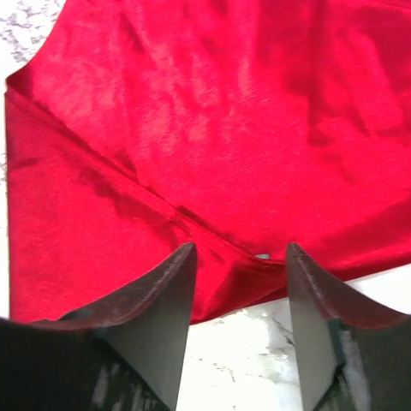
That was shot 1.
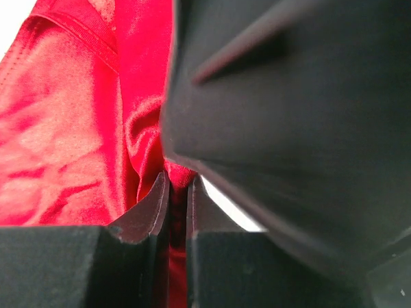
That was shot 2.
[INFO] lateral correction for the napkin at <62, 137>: left
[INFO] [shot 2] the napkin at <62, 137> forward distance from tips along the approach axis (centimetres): 2.5
